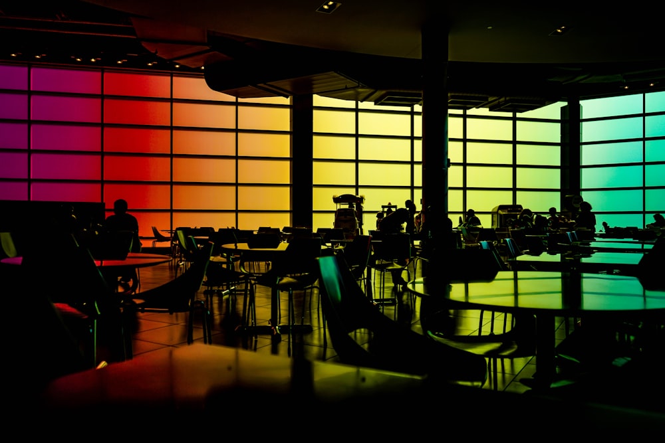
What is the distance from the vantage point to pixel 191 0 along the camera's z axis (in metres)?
6.80

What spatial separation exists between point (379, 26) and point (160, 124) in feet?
21.6

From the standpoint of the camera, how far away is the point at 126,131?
38.5 feet

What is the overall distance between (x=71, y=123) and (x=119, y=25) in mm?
3250

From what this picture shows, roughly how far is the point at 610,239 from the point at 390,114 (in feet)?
26.6

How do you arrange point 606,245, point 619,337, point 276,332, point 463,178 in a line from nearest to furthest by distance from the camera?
1. point 619,337
2. point 276,332
3. point 606,245
4. point 463,178

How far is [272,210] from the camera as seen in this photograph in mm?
12742

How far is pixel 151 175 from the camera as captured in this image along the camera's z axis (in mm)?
11906

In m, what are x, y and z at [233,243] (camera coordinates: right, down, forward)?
(-1.34, 0.30, 6.42)

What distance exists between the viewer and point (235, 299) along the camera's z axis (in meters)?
6.12

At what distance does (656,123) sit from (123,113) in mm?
14612

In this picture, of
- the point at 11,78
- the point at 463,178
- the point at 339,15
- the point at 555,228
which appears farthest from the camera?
the point at 463,178

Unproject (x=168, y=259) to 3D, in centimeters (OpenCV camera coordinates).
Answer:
(-119, 28, 343)

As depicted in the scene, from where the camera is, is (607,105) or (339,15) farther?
(607,105)

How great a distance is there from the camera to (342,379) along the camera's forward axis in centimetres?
56

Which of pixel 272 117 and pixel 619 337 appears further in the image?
pixel 272 117

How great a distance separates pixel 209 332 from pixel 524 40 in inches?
316

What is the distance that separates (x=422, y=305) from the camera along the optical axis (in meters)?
2.36

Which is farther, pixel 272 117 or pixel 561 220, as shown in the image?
pixel 272 117

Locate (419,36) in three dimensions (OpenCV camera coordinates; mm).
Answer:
(1577, -3347, 8500)

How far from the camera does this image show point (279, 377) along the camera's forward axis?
57cm

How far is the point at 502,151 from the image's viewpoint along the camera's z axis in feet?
46.7

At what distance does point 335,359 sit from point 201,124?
1017 centimetres
